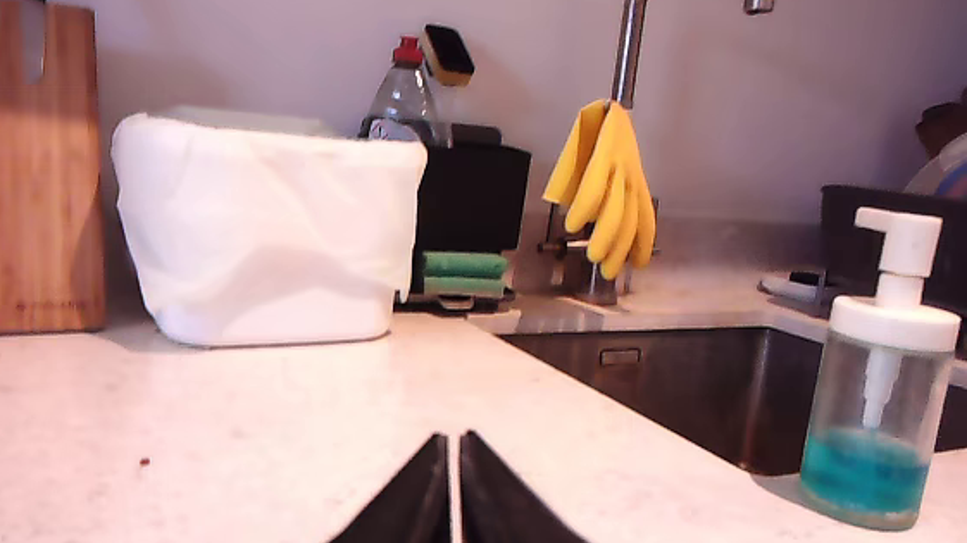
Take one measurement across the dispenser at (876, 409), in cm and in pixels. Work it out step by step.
Physical size ≈ 16.6 cm
Edges: (854, 525), (915, 213)
Size in pixels = √((915 - 854)² + (525 - 213)²) = 318 px
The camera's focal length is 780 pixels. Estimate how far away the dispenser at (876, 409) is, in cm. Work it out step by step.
Depth = focal length · physical size / size in pixels = 780 · 16.6 / 318 = 40.7 cm
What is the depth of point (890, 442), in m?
0.41
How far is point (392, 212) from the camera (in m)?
0.67
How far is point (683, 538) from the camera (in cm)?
38.5
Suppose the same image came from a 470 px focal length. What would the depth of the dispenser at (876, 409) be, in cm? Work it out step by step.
Depth = focal length · physical size / size in pixels = 470 · 16.6 / 318 = 24.5 cm
